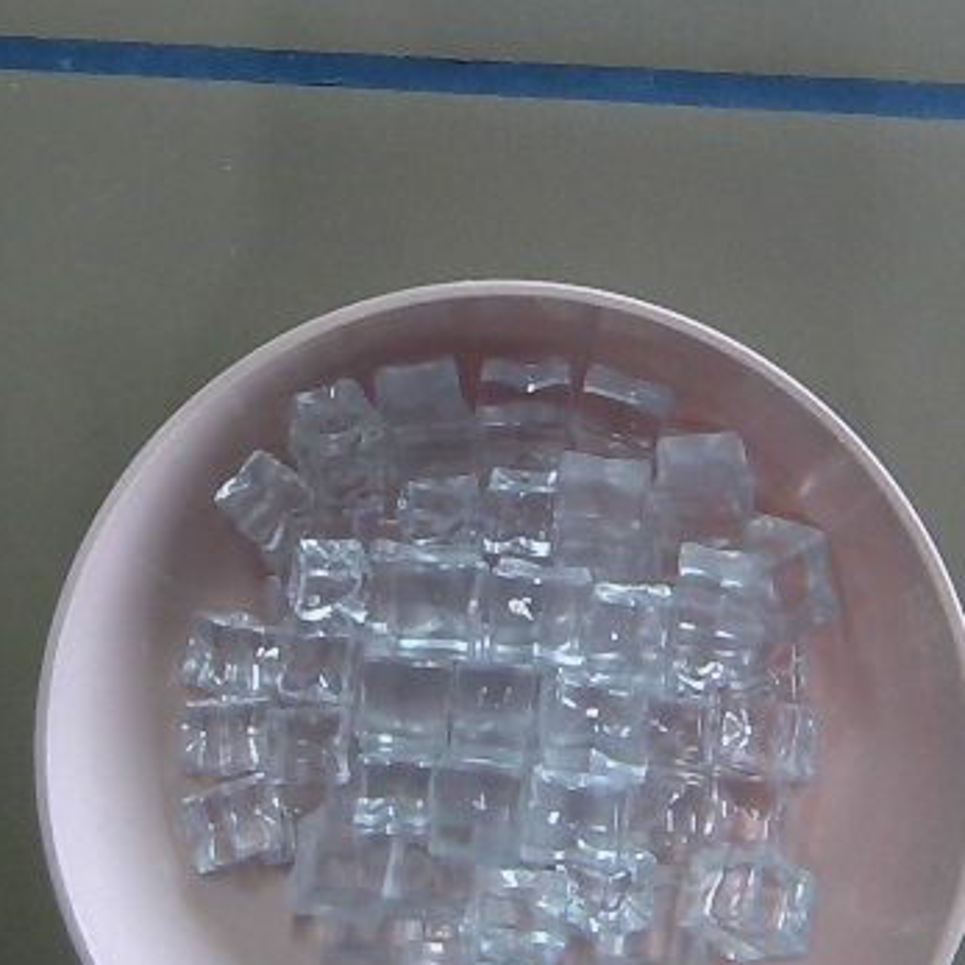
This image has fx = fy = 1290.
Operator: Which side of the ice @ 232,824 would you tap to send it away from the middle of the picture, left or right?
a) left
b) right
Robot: b)
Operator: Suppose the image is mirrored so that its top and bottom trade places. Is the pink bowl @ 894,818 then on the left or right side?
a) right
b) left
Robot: a)
